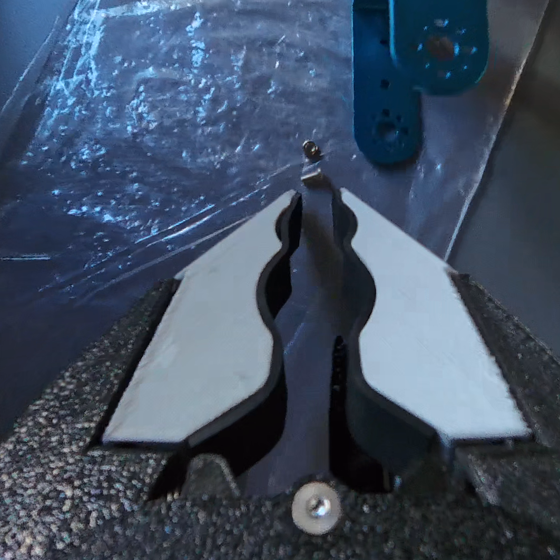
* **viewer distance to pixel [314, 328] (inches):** 6
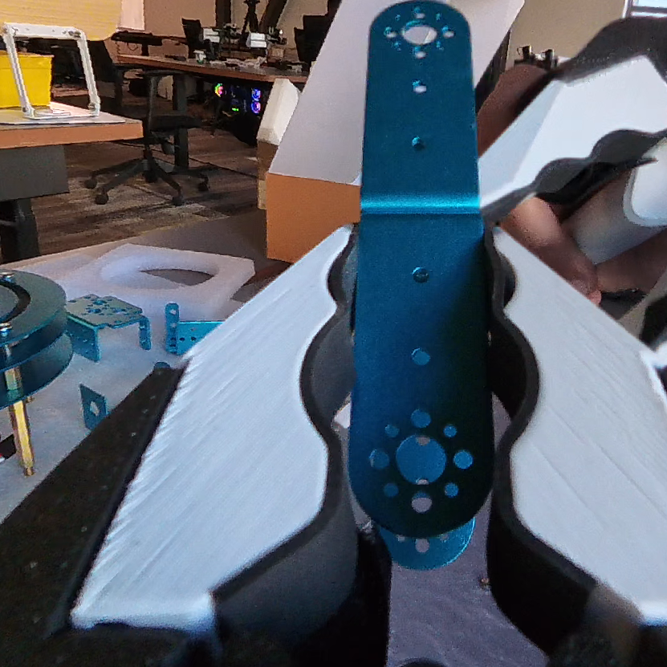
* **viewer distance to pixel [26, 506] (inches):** 3
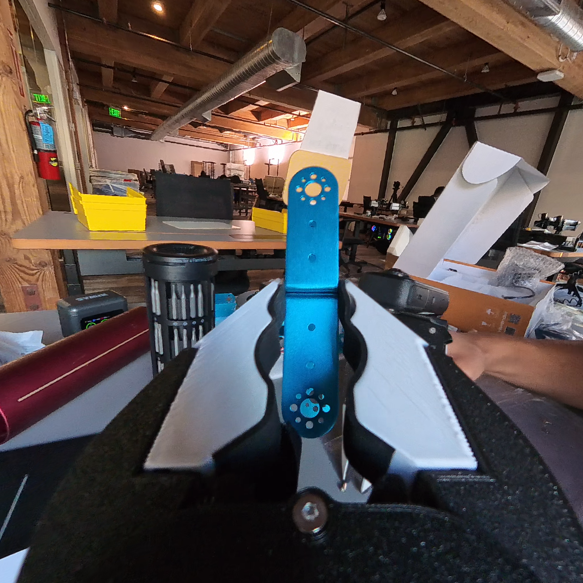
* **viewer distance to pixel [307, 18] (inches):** 176
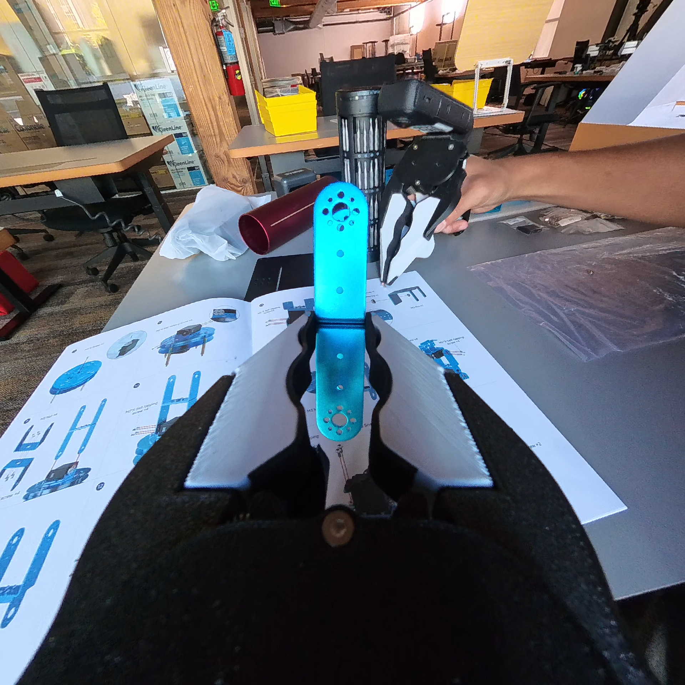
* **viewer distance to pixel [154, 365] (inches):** 10
